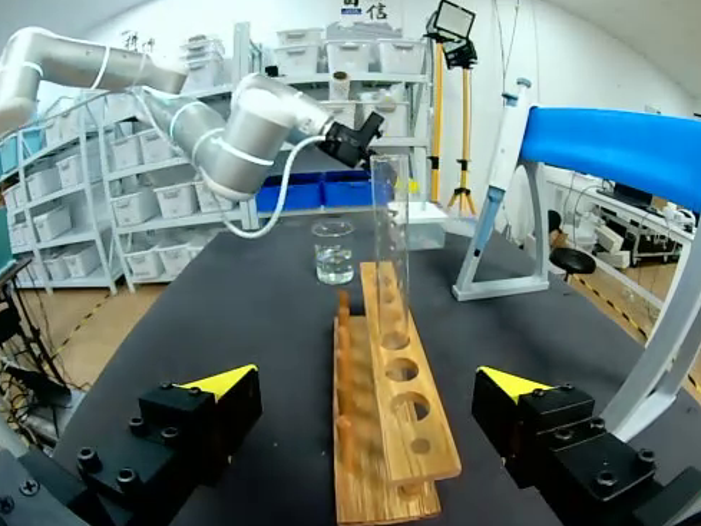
Tell me the distance from the camera to pixel [149, 205].
=> Approximately 194 cm
Which of pixel [498, 78] and pixel [116, 321] is at the greater distance from the camera?
=> Pixel [498, 78]
Pixel [482, 22] is how far from the camera?
=> Approximately 179 cm
Say the depth of pixel [212, 232].
=> Approximately 215 cm
Depth to pixel [483, 33], please.
=> Approximately 183 cm
